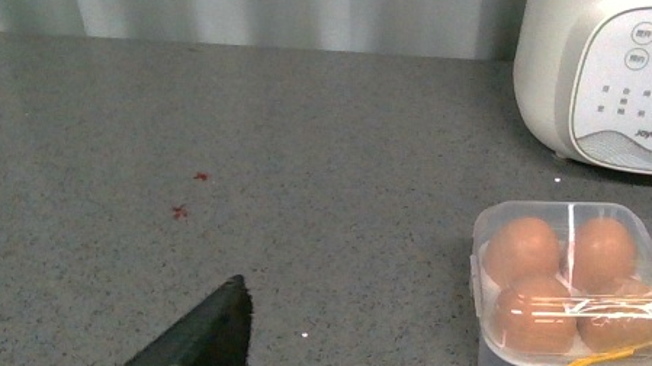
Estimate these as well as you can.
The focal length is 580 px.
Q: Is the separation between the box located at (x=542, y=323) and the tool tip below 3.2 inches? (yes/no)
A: No
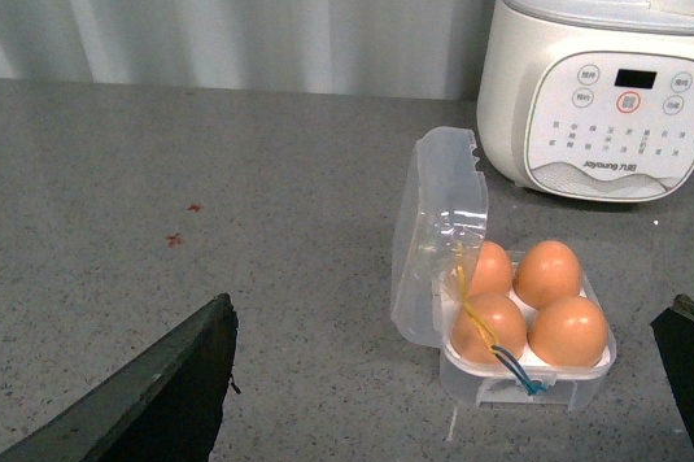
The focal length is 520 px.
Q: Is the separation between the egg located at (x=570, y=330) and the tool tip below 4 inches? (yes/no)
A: No
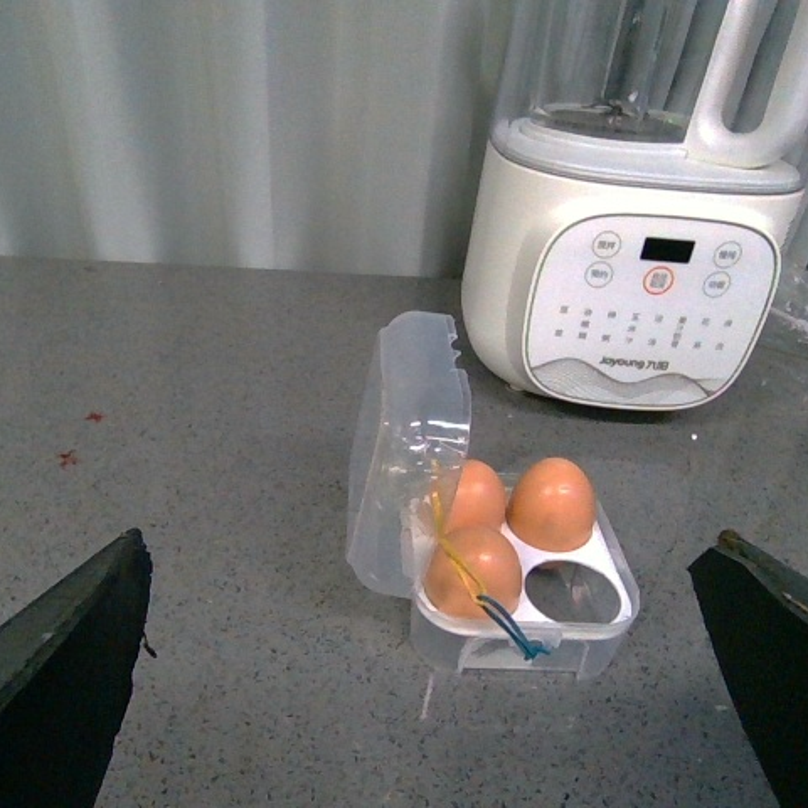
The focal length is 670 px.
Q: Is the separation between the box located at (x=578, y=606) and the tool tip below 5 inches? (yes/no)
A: No
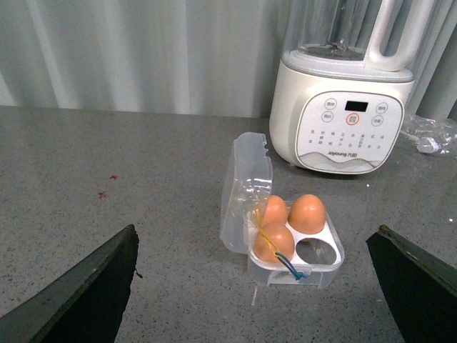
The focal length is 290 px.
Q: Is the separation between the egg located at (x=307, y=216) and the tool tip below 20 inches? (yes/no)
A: Yes
